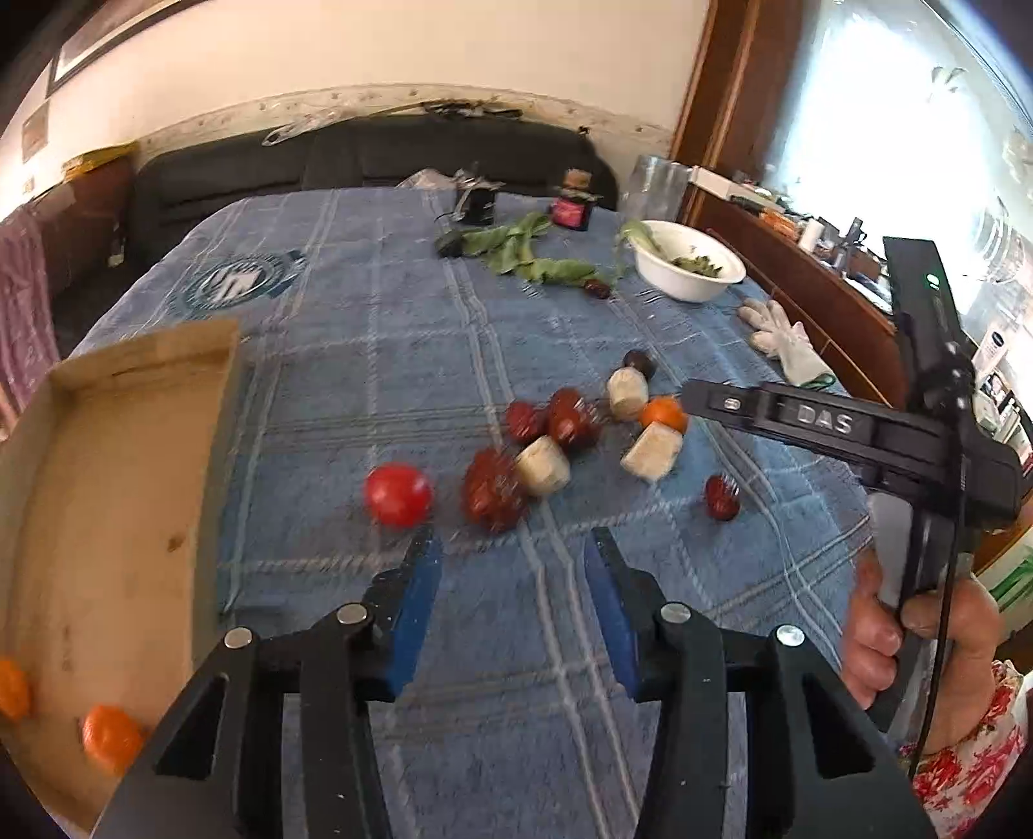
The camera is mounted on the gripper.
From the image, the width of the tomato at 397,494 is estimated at 3.2 cm.
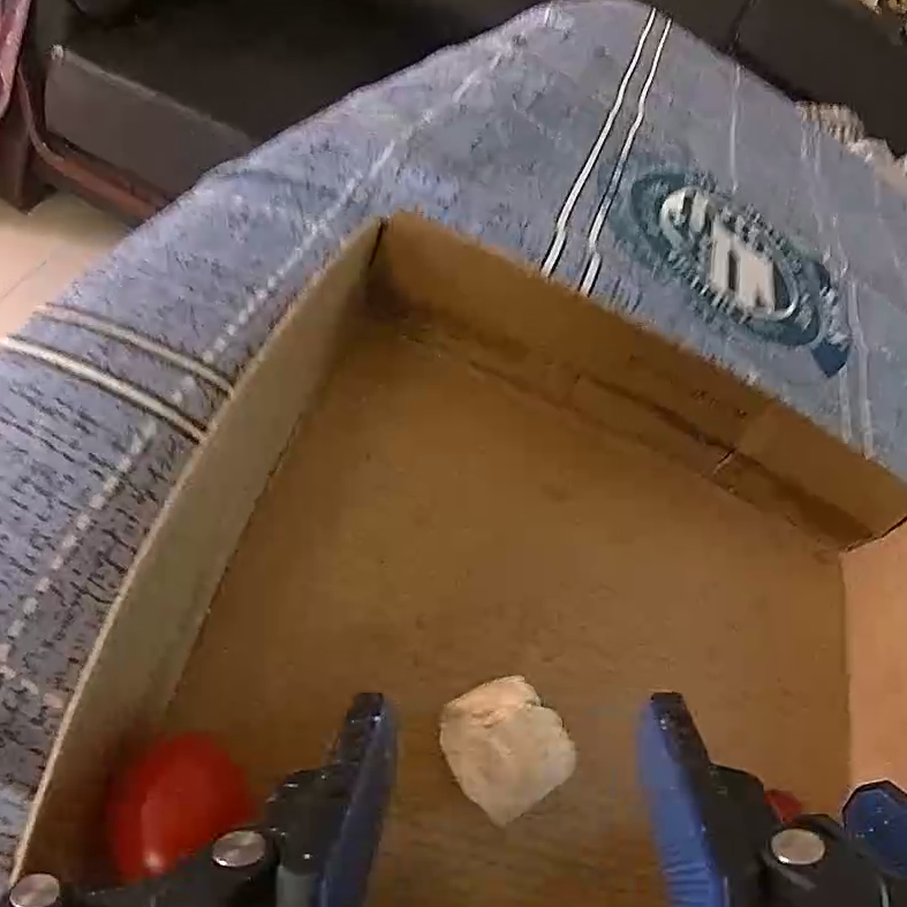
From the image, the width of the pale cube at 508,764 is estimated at 2.4 cm.
